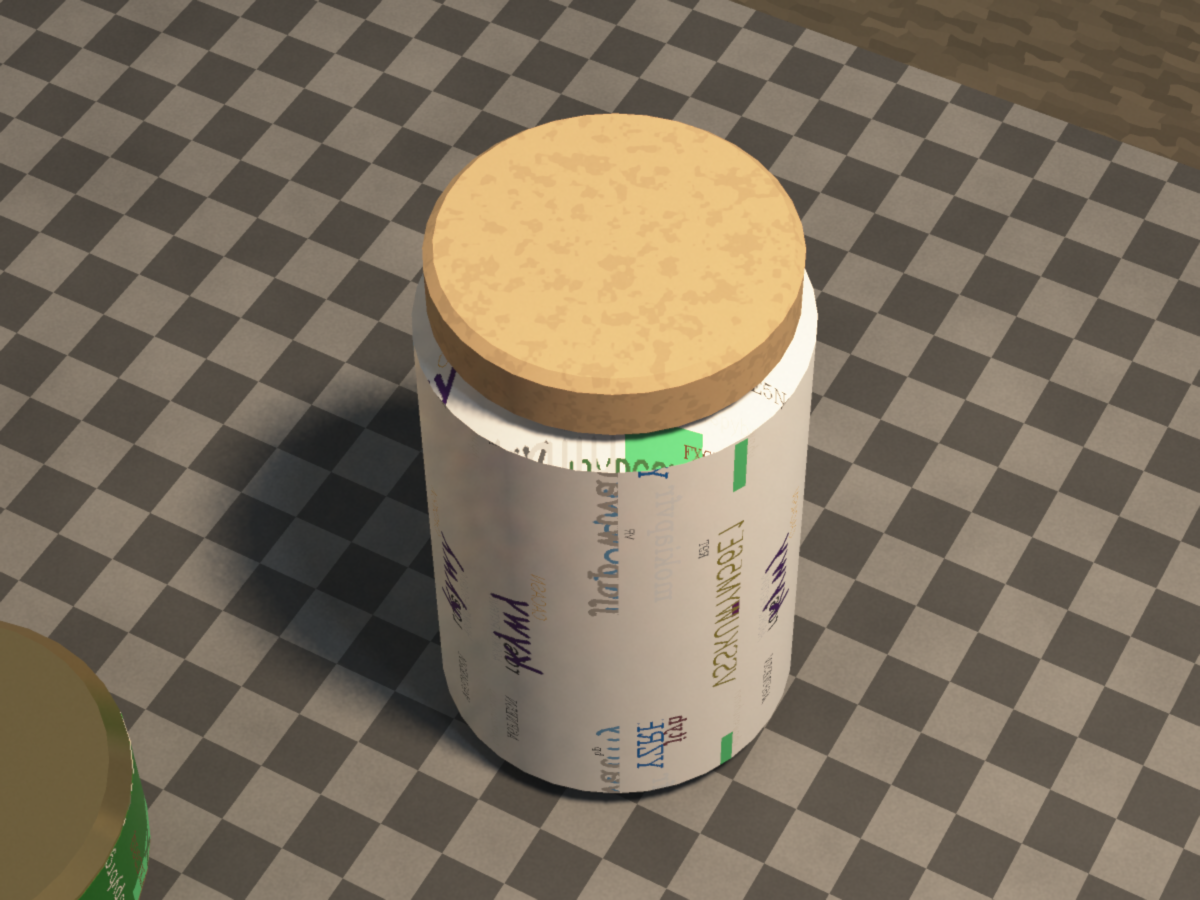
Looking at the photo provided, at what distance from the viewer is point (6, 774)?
0.546m

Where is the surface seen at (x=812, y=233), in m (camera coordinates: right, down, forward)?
(0.053, -0.054, 0.684)

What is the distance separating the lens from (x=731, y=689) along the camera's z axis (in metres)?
0.560

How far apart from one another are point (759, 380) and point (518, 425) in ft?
0.144

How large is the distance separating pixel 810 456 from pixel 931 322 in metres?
0.052

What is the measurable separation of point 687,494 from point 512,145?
74 mm

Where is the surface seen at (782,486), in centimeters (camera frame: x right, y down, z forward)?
(3.5, 0.7, 52.4)

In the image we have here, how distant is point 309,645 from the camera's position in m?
0.607

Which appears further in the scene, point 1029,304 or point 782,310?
point 1029,304

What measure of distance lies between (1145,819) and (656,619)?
0.122 meters

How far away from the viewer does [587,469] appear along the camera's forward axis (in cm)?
49.3

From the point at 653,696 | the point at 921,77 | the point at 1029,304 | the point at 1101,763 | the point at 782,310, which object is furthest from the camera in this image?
the point at 921,77

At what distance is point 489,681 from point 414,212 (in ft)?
0.551

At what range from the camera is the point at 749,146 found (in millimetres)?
704

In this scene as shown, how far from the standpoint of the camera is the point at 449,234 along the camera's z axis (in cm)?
50.2

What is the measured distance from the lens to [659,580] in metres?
0.520

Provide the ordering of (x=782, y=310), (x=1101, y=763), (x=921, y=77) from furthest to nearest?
(x=921, y=77)
(x=1101, y=763)
(x=782, y=310)

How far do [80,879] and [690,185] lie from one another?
0.583 ft

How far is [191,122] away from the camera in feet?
2.333

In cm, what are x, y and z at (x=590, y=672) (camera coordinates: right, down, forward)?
(-0.2, 4.4, 54.2)

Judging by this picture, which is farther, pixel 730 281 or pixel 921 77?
pixel 921 77

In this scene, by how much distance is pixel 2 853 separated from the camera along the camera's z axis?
53.5 cm

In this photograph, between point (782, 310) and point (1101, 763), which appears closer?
point (782, 310)
